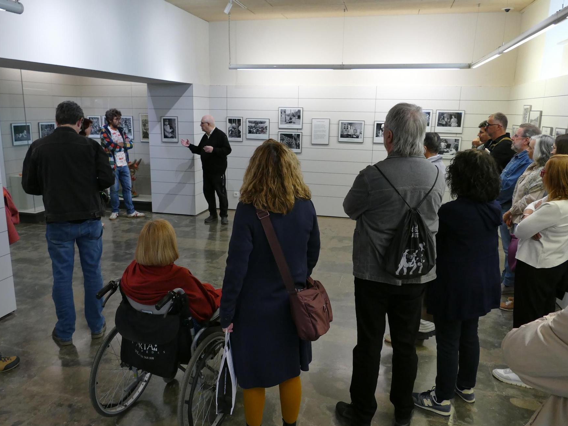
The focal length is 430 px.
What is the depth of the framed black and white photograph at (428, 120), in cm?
739.1
